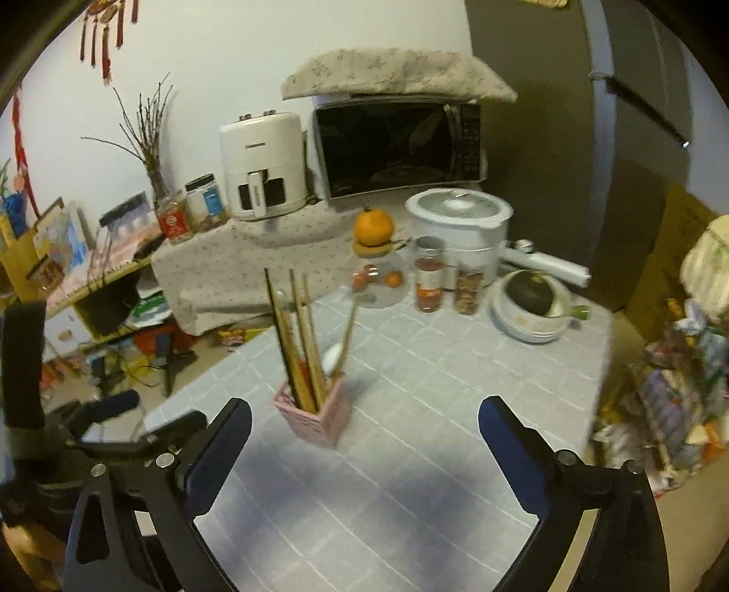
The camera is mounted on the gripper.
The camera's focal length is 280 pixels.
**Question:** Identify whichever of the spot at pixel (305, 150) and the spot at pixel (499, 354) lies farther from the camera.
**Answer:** spot at pixel (305, 150)

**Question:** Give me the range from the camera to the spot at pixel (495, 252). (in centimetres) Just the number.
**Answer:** 53.5

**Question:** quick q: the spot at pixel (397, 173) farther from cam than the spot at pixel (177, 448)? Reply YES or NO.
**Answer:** YES

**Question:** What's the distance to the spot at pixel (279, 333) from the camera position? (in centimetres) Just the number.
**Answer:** 32.4

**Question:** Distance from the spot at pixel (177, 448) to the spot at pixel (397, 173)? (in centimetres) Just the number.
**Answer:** 71.5

